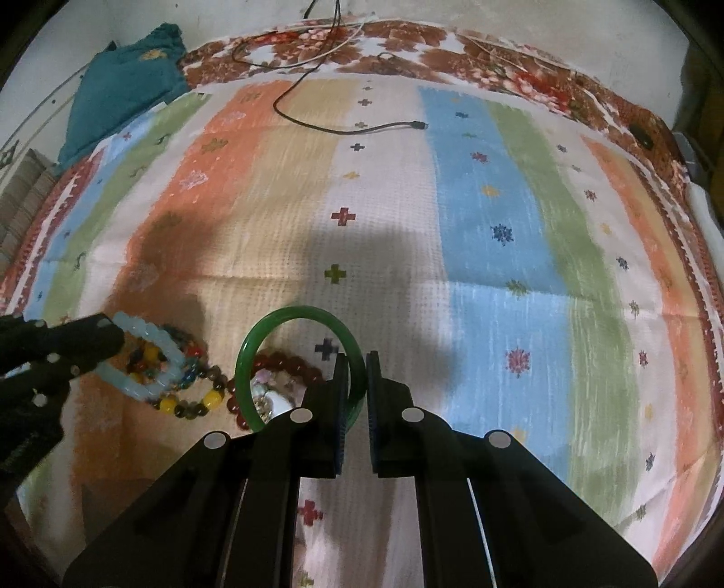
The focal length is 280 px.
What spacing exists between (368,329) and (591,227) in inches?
11.66

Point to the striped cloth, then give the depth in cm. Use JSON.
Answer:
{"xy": [498, 217], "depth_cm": 23.5}

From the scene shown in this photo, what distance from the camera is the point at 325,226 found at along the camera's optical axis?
0.23 meters

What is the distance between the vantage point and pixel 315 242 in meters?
0.22

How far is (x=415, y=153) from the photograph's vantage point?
274mm

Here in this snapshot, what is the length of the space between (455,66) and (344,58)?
23.9 cm

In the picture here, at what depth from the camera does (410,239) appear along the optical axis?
220 millimetres

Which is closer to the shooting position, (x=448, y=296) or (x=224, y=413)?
(x=224, y=413)

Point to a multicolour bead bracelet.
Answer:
[195, 398]

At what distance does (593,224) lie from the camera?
246 mm

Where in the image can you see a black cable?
(345,133)

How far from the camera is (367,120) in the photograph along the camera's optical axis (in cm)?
30.5

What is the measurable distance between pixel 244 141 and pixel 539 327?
14.81 inches

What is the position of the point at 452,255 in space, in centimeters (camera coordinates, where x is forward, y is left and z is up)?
(21.4, -7.3, 3.3)

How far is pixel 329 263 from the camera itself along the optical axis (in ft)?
0.69

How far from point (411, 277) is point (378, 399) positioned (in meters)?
0.13

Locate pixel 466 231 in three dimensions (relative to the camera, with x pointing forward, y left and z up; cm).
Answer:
(22.6, -9.1, 5.6)

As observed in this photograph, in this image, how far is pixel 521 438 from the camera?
154 millimetres

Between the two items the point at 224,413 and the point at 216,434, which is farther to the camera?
the point at 224,413

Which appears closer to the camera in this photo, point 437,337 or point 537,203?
point 437,337

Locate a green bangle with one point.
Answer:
[258,358]
